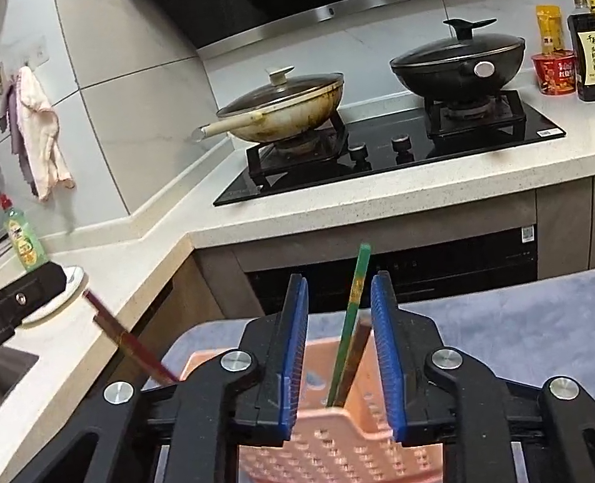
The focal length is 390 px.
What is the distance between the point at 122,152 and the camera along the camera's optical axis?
0.812 m

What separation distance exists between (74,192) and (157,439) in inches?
36.61

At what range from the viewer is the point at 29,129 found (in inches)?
27.71

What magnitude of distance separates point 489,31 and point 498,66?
1.323 feet

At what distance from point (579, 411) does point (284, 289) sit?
0.773 meters

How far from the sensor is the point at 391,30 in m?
0.992

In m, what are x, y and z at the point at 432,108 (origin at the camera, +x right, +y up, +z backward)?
(0.334, 0.327, -0.878)

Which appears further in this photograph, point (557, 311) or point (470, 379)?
point (557, 311)

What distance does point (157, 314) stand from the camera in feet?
2.202

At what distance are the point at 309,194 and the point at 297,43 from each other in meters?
0.609

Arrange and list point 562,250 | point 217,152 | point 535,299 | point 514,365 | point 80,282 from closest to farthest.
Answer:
point 514,365
point 535,299
point 562,250
point 80,282
point 217,152

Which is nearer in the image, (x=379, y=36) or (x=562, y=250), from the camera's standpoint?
(x=562, y=250)

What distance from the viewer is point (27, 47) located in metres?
0.658

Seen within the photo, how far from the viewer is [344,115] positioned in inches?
44.50

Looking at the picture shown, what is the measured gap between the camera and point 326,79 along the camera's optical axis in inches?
32.86

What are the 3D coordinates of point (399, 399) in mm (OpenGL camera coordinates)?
(20, -33, -74)

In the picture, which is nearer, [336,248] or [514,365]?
[514,365]

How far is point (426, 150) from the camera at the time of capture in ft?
2.430

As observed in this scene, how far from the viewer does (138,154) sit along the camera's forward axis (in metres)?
0.866

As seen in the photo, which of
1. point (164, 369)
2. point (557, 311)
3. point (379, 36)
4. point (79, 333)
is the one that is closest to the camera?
point (164, 369)

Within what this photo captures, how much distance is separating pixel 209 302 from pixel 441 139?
62.1cm

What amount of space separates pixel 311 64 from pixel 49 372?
1.063 metres

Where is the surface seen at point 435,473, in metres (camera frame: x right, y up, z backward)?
(0.107, -0.197, -0.266)
